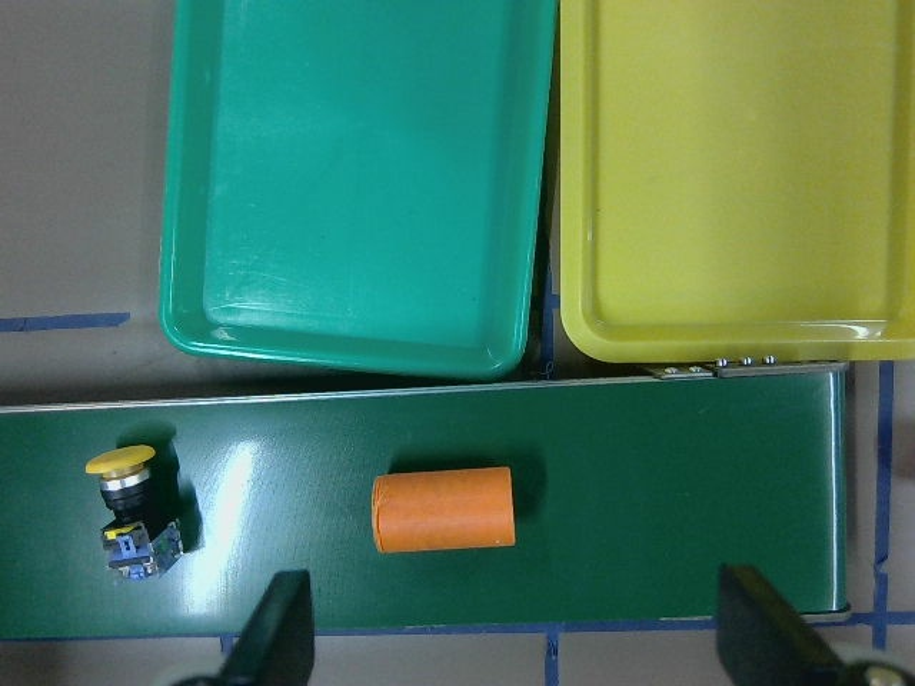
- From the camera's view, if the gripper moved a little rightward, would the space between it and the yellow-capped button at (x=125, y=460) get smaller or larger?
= larger
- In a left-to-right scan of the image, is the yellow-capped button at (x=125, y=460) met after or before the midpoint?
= before
